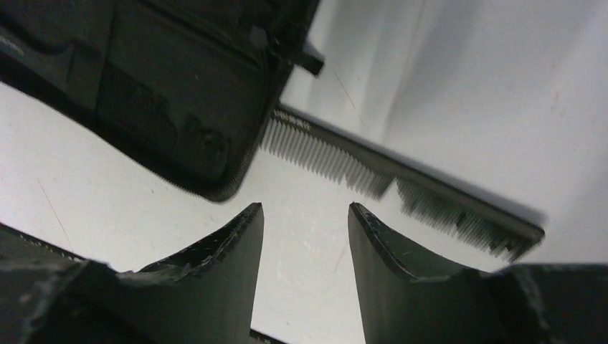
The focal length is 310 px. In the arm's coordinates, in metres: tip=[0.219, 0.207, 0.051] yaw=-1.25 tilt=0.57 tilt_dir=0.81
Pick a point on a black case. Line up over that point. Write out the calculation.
Black case: at (163, 71)
Spot straight below the gripper: (324, 178)
Error right in the picture ≈ -0.092 m
Error up in the picture ≈ 0.060 m
Picture right, in the arm's axes = (cos(yaw), sin(yaw)) = (cos(-1.25), sin(-1.25)) = (0.315, -0.949)
Picture up, in the arm's axes = (-sin(yaw), cos(yaw)) = (0.949, 0.315)
Move = error right * picture right + error up * picture up = -0.092 * (0.315, -0.949) + 0.060 * (0.949, 0.315) = (0.028, 0.106) m
New position = tip + move = (0.219, 0.207) + (0.028, 0.106) = (0.247, 0.313) m
Distance to move = sqrt(0.028^2 + 0.106^2) = 0.110 m
Lined up before the move (within 0.02 m)? 0.110 >= 0.02, so no
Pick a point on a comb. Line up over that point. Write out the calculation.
Comb: at (298, 140)
Spot straight below the gripper: (324, 178)
Error right in the picture ≈ -0.016 m
Error up in the picture ≈ 0.022 m
Picture right, in the arm's axes = (cos(yaw), sin(yaw)) = (cos(-1.25), sin(-1.25)) = (0.315, -0.949)
Picture up, in the arm's axes = (-sin(yaw), cos(yaw)) = (0.949, 0.315)
Move = error right * picture right + error up * picture up = -0.016 * (0.315, -0.949) + 0.022 * (0.949, 0.315) = (0.016, 0.022) m
New position = tip + move = (0.219, 0.207) + (0.016, 0.022) = (0.235, 0.229) m
Distance to move = sqrt(0.016^2 + 0.022^2) = 0.027 m
Lined up before the move (within 0.02 m)? 0.027 >= 0.02, so no
